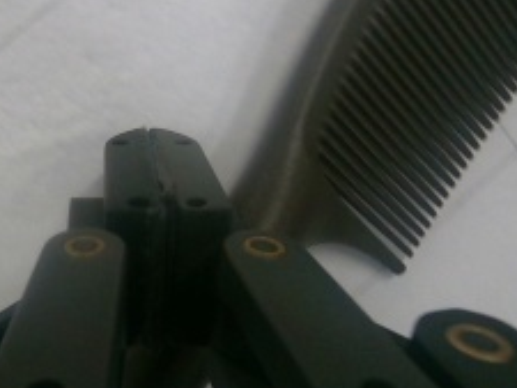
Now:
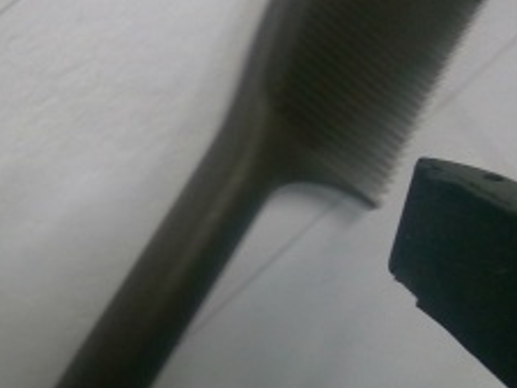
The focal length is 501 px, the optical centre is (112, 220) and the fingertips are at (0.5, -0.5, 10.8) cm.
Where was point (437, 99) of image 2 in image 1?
[498, 151]
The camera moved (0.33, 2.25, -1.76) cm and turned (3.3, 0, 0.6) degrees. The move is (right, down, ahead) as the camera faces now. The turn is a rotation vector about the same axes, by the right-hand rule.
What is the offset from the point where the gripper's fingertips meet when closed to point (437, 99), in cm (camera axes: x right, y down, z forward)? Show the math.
Same point in image 1: (498, 151)
Lens distortion: small
Corrected for the turn = (498, 151) rotated by (-3.3, 0, -0.6) degrees = (495, 176)
Parallax in y = 176 − 99 = 77 px
Pixels from centre = 176 − 220 = -44 px
Depth = (focal length × move down − pixels from centre × move ahead) / parallax = (501 × 2.25 − (-44) × (-1.76)) / 77 = (1127.25 − 77.44) / 77 = 1049.81 / 77 = 13.6 cm
Right of the camera = (x − centre x) × depth / focal length = (437 − 112) × 13.6 / 501 = 8.8 cm
Down from the camera = (y − centre y) × depth / focal length = (99 − 220) × 13.6 / 501 = -3.3 cm
From the fingertips = (right, down, depth) − fingertips = (8.8, -3.3, 13.6) − (0.5, -0.5, 10.8) = (8.3, -2.8, 2.8) cm
Between the fingers? no
